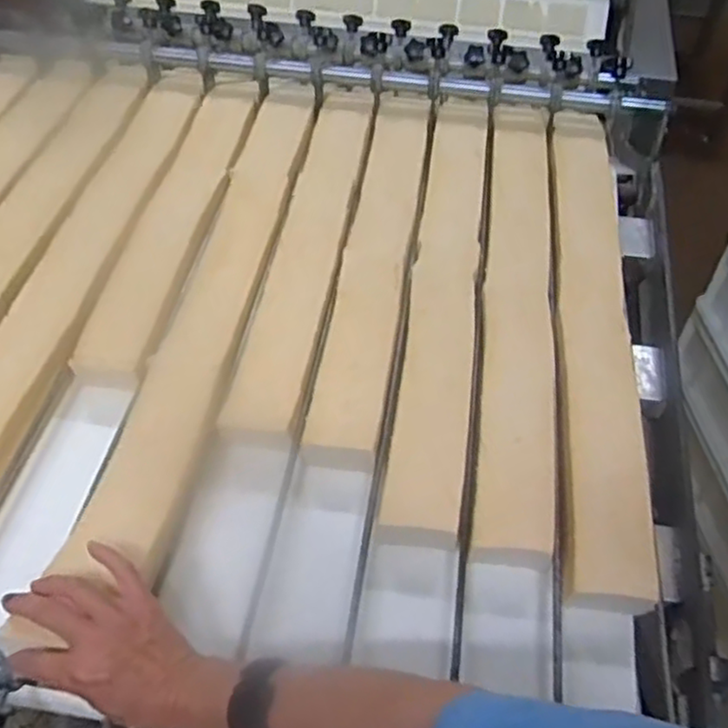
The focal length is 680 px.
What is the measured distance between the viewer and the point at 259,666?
526 mm

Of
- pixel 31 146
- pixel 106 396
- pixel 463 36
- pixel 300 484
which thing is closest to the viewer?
pixel 300 484

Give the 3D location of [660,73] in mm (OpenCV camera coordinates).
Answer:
(666, -650, 1483)

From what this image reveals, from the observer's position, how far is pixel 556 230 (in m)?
0.88

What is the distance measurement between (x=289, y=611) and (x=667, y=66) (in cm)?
144.4

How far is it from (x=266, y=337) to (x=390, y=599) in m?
0.31

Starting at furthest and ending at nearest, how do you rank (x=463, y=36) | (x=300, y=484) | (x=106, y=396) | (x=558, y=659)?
(x=463, y=36) > (x=106, y=396) > (x=300, y=484) > (x=558, y=659)

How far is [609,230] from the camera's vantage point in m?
0.87

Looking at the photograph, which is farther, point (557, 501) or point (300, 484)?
point (300, 484)

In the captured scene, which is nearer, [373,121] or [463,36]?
[373,121]

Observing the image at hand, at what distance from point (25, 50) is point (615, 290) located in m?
0.98

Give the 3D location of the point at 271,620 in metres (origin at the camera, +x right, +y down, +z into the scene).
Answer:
(-0.084, 0.235, 0.627)

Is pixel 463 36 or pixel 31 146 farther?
pixel 463 36

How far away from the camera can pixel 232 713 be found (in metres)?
0.51

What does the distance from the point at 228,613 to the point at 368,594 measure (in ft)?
0.44

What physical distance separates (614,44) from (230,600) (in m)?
1.38

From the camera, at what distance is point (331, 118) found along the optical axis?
1016 mm

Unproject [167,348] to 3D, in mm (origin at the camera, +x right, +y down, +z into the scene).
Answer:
(-220, -17, 782)

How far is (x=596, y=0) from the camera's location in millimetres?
1380

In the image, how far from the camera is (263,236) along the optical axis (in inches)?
34.67

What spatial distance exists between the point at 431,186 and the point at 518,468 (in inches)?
17.60

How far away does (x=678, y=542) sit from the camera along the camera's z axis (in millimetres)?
680

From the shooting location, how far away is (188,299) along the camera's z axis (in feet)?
2.71
